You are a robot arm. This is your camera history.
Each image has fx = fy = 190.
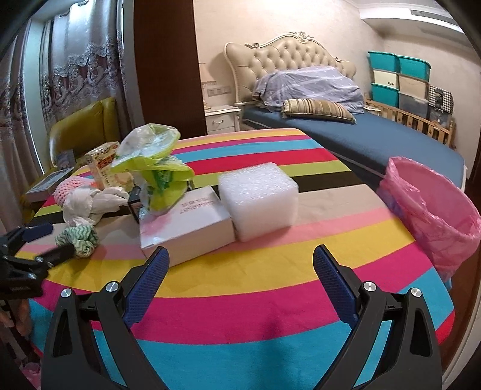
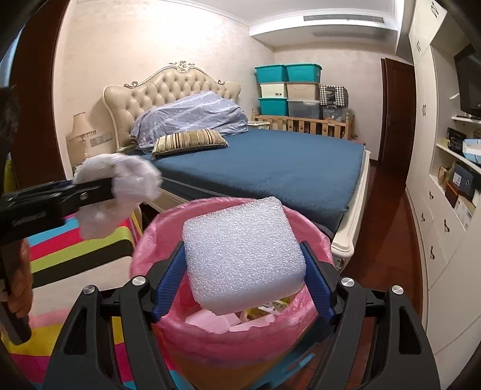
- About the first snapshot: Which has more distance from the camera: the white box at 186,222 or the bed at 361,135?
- The bed lies farther out.
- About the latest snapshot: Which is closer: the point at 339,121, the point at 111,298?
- Closer: the point at 111,298
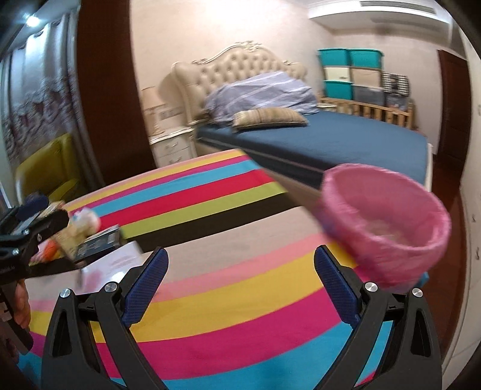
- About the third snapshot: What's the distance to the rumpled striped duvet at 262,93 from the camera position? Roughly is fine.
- Close to 159 cm.
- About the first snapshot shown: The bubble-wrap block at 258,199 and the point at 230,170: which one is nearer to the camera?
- The bubble-wrap block at 258,199 is closest.
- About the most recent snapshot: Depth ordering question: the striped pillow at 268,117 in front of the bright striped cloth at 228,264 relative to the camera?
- no
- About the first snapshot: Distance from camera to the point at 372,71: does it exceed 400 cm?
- no
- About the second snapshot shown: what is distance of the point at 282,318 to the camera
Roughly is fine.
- Roughly 13 cm from the viewpoint.
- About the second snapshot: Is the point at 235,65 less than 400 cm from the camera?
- yes
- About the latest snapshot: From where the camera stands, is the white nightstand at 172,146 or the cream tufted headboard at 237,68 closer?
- I'd say the white nightstand.
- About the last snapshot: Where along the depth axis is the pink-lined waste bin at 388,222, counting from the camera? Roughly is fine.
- Maybe 31 cm.
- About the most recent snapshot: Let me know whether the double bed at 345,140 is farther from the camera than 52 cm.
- yes
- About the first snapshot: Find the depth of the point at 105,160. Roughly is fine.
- 22 cm from the camera.
